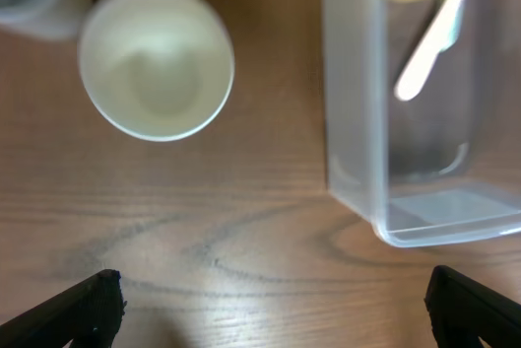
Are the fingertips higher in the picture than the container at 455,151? No.
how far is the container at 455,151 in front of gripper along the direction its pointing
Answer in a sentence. Moving straight along its axis, the tool tip reaches the level of the container at 455,151 after 23 centimetres.
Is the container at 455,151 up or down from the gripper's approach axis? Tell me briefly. Go down.
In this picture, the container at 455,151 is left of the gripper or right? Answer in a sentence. Relative to the gripper, the container at 455,151 is on the right.
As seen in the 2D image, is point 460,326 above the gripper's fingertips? No.
